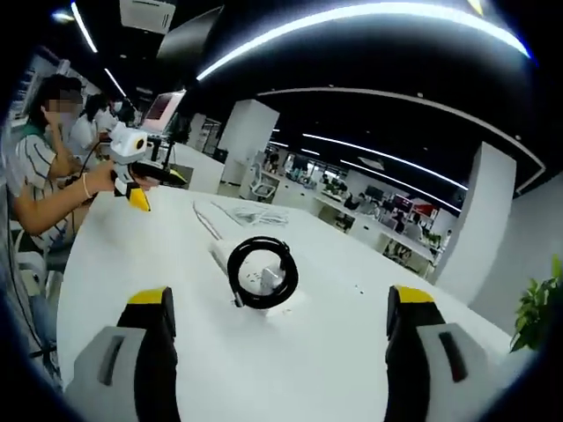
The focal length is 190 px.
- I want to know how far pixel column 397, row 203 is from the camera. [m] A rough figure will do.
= 4.34
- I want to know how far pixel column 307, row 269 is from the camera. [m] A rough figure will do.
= 0.47
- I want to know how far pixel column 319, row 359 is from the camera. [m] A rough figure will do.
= 0.20
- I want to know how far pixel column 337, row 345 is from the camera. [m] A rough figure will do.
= 0.23
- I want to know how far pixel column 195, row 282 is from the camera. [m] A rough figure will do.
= 0.27
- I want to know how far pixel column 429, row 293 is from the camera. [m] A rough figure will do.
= 0.56
